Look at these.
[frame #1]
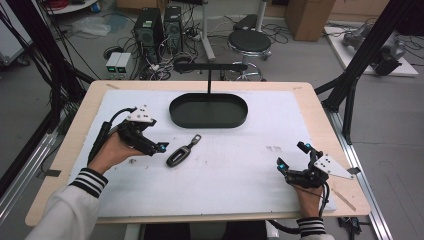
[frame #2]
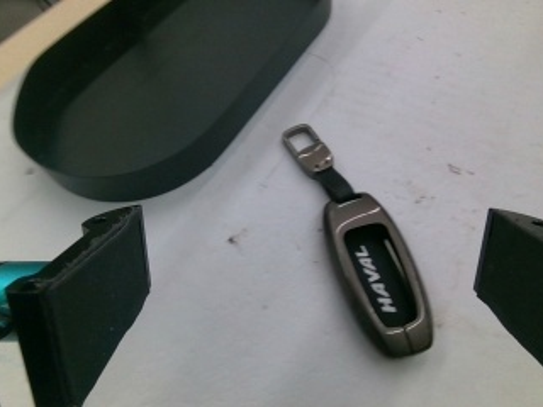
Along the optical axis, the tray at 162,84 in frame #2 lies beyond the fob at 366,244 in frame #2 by 96 mm.
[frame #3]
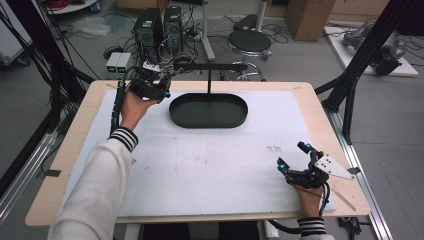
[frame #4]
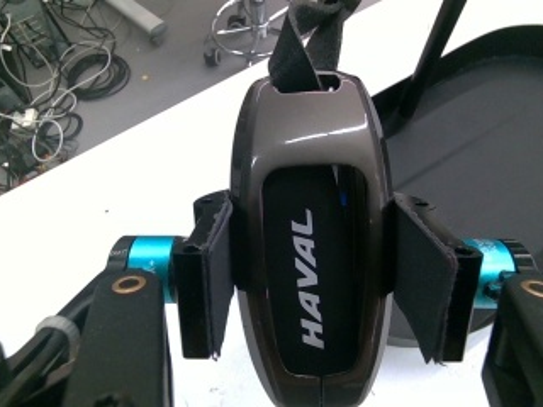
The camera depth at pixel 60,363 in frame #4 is 62 mm.
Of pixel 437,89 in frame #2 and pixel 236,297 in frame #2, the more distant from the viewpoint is pixel 437,89 in frame #2.
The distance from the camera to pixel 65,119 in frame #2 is 275 mm.
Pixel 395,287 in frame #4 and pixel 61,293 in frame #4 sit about 235 mm from each other.
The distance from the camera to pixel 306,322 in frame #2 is 191 mm.
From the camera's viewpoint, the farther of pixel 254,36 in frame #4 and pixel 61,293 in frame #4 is pixel 254,36 in frame #4.
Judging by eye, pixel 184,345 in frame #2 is 190 mm from the camera.
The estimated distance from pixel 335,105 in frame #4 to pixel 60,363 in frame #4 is 73 mm.
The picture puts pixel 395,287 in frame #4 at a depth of 89 mm.
